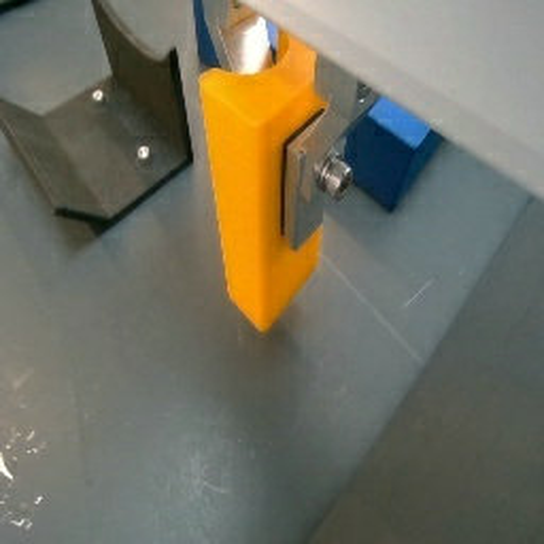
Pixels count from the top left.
(1) Quick one: depth of the spot at pixel column 481, row 470? [centimetres] Just the number.
Solution: 14.1
(2) The spot at pixel column 375, row 470 closer than 8 centimetres to the lens?
Solution: no
(3) I want to know how far the spot at pixel column 175, row 504 is from the spot at pixel column 35, row 47. [centimetres] Just the number.
Solution: 37.2
(4) Can you measure the spot at pixel column 198, row 179 to the spot at pixel column 98, row 281? [centimetres] Just the number.
Solution: 9.6
(5) Estimate the real-world distance between the spot at pixel column 481, row 470 and the spot at pixel column 375, row 470. [centimetres] Just the number.
Solution: 4.8
(6) Between the spot at pixel column 175, row 504 and the spot at pixel column 98, row 281, which is nearer the lens?
Solution: spot at pixel column 175, row 504
(7) I'd like the distance from the camera to the spot at pixel column 198, row 179. [centimetres] Just the number.
Solution: 27.1
(8) Report the depth value at the spot at pixel column 35, row 47. [centimetres] Just the number.
Solution: 34.4
